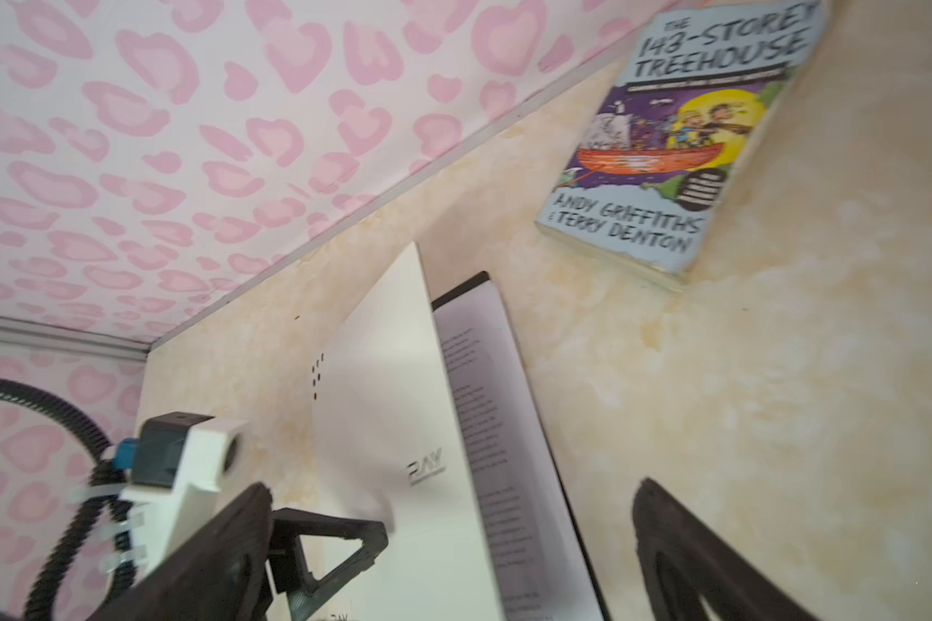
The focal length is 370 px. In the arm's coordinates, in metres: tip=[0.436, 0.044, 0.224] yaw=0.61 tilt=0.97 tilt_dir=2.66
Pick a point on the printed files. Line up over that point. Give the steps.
Printed files: pixel (487, 418)
Going straight down, the gripper lands at: (612, 461)
Offset right in the image ≈ -0.096 m
Offset up in the image ≈ 0.030 m
Image right, in the arm's axes = (cos(yaw), sin(yaw)) = (cos(0.61), sin(0.61)) = (0.820, 0.573)
Image up, in the arm's axes = (-sin(yaw), cos(yaw)) = (-0.573, 0.820)
Move = offset right × image right + offset up × image up = -0.096 × (0.820, 0.573) + 0.030 × (-0.573, 0.820) = (-0.096, -0.030) m
New position = tip + move = (0.436, 0.044) + (-0.096, -0.030) = (0.340, 0.014) m
Distance to move = √((-0.096)² + (-0.030)²) = 0.101 m
Lined up already (within 0.02 m)? 0.101 ≥ 0.02, so no
